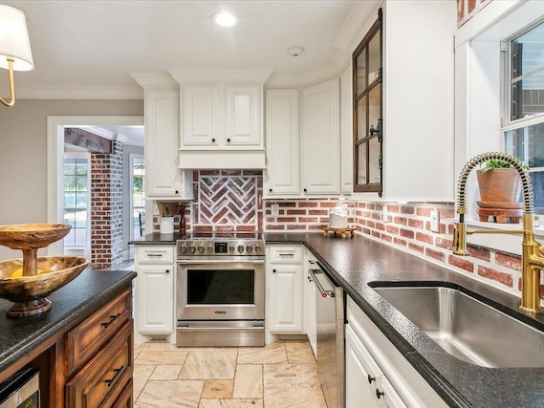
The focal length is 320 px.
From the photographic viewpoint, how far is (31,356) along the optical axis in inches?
32.9

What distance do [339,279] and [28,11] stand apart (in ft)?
8.02

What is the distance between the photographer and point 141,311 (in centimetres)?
285

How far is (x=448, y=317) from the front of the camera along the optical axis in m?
1.44

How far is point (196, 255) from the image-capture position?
9.22 feet

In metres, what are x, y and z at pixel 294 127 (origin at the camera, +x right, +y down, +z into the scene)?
(0.22, -0.74, 3.13)

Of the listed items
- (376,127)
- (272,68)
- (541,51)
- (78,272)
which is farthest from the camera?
(272,68)

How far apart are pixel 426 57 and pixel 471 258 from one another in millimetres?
1015

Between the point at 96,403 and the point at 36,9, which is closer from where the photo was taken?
the point at 96,403

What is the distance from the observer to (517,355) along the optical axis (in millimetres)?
1085

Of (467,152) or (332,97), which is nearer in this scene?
(467,152)

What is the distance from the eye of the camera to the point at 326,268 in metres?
1.87

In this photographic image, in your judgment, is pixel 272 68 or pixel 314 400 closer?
pixel 314 400

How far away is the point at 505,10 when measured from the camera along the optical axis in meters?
1.31

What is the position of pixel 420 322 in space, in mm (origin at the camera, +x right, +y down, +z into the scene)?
(648, 519, 1441)

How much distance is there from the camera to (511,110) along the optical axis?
5.03 ft

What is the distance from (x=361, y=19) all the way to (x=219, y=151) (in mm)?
1600

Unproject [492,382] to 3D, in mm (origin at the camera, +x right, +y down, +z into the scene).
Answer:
(477, 387, 716)

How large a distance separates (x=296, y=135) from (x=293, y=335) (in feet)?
6.15

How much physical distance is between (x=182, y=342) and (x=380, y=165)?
2262 millimetres

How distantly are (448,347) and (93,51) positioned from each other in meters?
3.02

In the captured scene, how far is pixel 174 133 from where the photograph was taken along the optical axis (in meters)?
3.08

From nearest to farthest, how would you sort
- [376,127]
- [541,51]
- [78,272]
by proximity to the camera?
[78,272], [541,51], [376,127]
